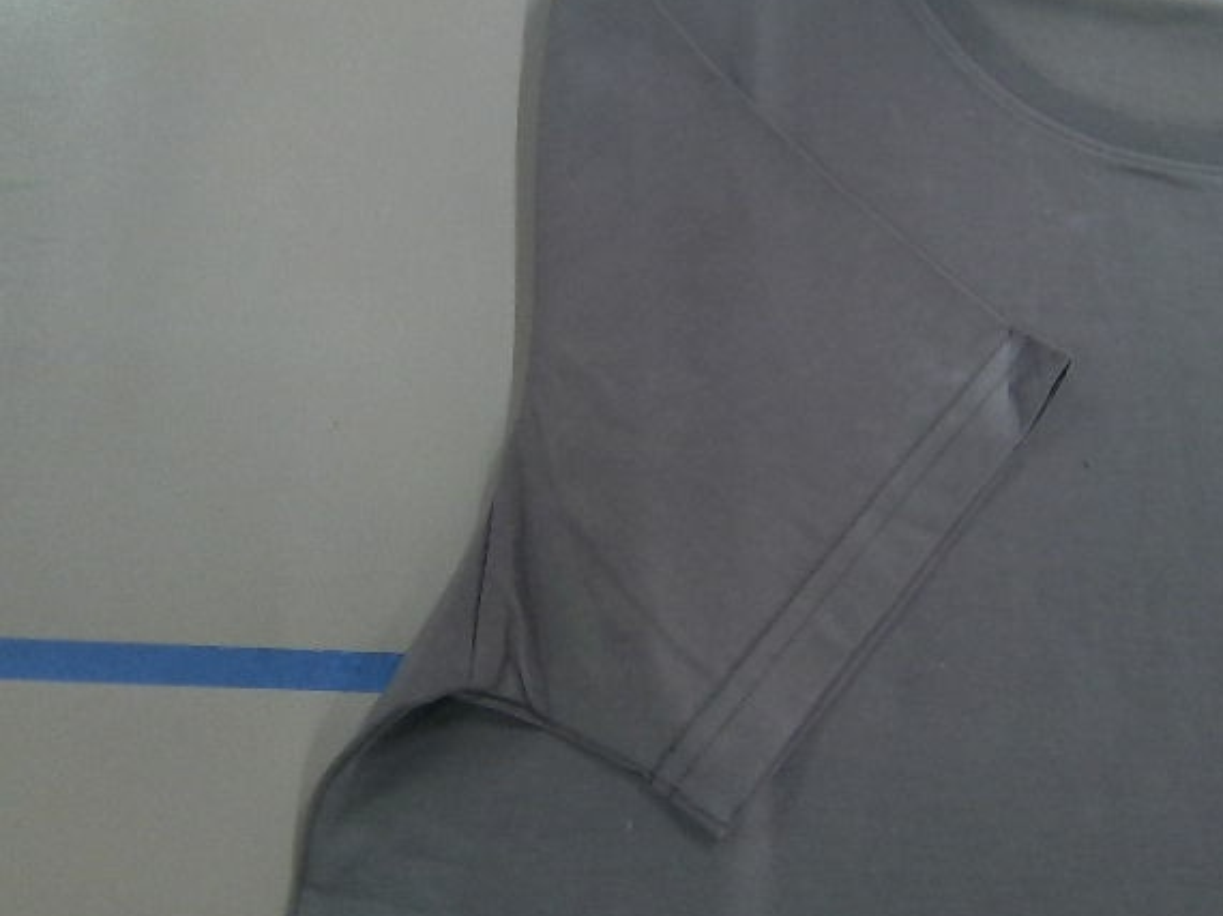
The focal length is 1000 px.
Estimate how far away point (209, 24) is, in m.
0.311
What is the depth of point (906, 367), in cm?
30.3
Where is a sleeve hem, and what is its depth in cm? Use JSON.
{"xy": [752, 721], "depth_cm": 26.2}
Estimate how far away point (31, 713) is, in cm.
24.5
